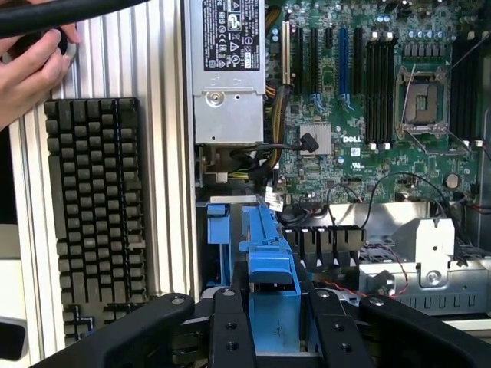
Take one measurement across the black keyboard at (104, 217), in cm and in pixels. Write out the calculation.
Physical span ≈ 12.2 cm
Opposite edges: (54, 222), (142, 215)
Span in pixels = √((142 - 54)² + (222 - 215)²) = 88 px
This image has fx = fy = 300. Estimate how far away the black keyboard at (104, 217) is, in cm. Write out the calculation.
Depth = focal length · physical span / span in pixels = 300 · 12.2 / 88 = 41.6 cm
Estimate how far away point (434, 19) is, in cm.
42.2
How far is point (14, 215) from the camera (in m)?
0.496
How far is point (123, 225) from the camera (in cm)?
42.0
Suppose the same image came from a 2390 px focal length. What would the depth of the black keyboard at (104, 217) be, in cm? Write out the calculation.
Depth = focal length · physical span / span in pixels = 2390 · 12.2 / 88 = 331.3 cm
